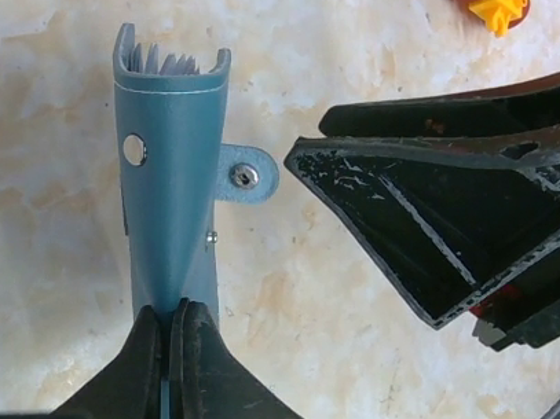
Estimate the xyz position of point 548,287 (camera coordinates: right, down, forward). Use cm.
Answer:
(8.1, 2.4, 19.7)

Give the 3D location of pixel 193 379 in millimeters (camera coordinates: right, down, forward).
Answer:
(-14, 28, 94)

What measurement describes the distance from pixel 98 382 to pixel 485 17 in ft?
1.297

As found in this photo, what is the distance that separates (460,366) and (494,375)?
0.154ft

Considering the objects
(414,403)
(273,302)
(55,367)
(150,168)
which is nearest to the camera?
(150,168)

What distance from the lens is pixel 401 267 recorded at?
0.217m

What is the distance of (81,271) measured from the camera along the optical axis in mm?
217

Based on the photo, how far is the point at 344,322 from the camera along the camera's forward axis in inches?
12.82

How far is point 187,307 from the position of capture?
0.137 meters

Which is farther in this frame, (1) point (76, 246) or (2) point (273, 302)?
(2) point (273, 302)

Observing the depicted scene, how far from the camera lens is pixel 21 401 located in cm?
19.6

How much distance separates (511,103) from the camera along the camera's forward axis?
0.215 metres

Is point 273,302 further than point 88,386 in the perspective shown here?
Yes

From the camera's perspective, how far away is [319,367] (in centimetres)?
30.9

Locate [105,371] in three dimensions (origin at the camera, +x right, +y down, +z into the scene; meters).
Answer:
(-0.029, 0.027, 0.095)

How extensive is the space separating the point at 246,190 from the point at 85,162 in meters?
0.087

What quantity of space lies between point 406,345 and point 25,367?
0.234m

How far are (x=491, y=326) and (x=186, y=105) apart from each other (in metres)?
0.133

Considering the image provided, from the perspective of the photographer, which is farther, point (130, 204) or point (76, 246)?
point (76, 246)

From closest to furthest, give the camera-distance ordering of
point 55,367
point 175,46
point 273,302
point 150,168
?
point 150,168
point 55,367
point 175,46
point 273,302

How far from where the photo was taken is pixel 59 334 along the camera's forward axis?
0.209 metres

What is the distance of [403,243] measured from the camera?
0.710 feet
